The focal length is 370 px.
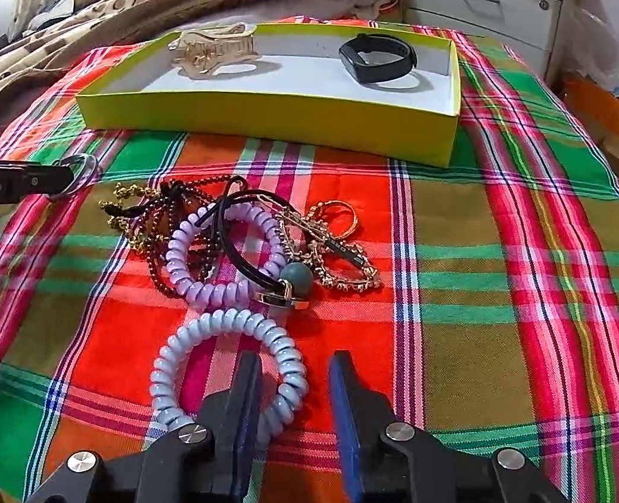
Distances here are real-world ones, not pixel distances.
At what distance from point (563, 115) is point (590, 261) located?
0.163 meters

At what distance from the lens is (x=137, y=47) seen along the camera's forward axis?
0.392m

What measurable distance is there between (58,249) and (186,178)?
8.5 centimetres

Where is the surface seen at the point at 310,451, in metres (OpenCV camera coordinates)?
(0.001, 0.064, 0.106)

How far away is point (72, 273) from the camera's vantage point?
0.522 ft

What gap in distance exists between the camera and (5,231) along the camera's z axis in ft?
0.610

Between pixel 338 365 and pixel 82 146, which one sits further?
pixel 82 146

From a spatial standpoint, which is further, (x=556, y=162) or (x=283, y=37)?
(x=283, y=37)

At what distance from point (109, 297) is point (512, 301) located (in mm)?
178

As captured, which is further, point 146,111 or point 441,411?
point 146,111

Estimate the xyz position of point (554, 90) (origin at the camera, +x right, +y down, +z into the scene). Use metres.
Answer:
(0.683, -0.453, 0.779)

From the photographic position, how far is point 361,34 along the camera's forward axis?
0.271 metres

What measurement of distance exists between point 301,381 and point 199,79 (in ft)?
0.899

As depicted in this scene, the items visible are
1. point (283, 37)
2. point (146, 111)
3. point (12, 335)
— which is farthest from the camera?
point (283, 37)

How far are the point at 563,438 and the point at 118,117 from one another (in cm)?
31.9

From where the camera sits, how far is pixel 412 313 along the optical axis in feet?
0.456

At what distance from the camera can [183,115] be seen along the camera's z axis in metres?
0.217

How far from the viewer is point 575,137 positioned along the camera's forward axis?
217mm

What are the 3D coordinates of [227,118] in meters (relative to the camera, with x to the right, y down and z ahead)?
(-0.049, -0.082, 0.210)

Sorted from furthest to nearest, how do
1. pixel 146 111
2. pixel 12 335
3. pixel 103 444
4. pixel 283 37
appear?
pixel 283 37 > pixel 146 111 > pixel 12 335 > pixel 103 444

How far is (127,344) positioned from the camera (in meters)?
0.133

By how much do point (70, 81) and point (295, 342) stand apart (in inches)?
17.10

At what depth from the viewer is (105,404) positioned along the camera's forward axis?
11.5 centimetres
